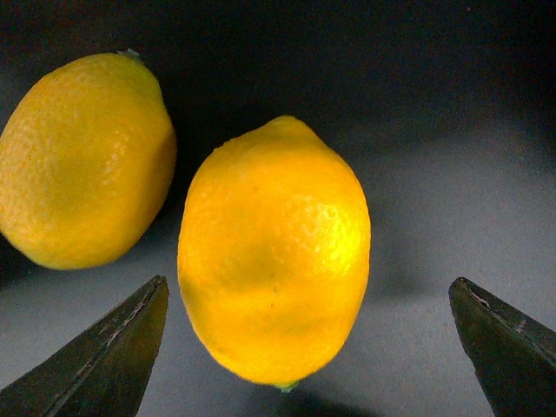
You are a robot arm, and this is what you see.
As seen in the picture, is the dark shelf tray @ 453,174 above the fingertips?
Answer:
Yes.
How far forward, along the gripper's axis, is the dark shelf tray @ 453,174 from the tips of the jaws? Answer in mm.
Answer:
Approximately 55 mm.
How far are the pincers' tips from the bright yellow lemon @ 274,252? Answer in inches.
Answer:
Close to 0.7 in.
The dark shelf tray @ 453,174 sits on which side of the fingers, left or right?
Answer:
I'm going with right.
